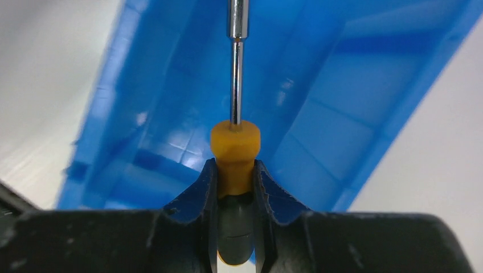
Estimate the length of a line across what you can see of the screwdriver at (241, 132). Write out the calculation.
Real size ≈ 2.3 cm
Edges: (211, 132), (260, 132)
Size in the image = 260 - 211 = 49 px
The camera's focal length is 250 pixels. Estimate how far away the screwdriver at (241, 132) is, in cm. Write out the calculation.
Distance = focal length × real size / size in the image = 250 × 2.3 / 49 = 11.7 cm
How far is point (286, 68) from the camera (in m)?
0.234
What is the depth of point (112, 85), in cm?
12.5
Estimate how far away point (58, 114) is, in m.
0.222
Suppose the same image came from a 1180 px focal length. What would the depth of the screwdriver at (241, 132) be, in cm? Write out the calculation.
Distance = focal length × real size / size in the image = 1180 × 2.3 / 49 = 55.4 cm
